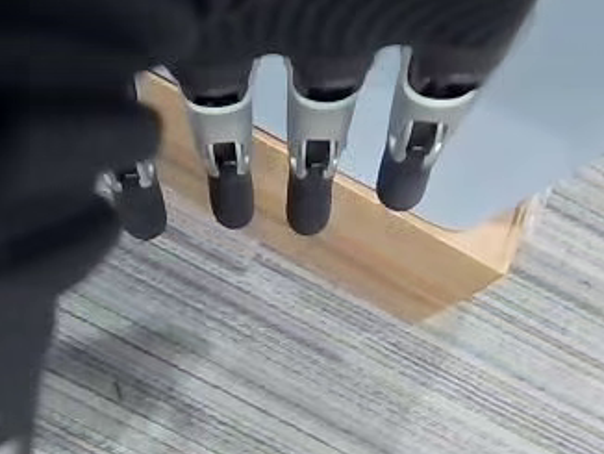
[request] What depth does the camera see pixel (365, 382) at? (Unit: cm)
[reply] ~66.2 cm
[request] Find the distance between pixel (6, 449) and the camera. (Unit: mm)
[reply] ~76 mm
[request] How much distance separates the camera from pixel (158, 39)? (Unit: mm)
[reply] ~68 mm
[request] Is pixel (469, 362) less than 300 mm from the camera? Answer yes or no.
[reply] No
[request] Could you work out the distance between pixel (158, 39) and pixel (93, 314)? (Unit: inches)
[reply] ~22.5 in
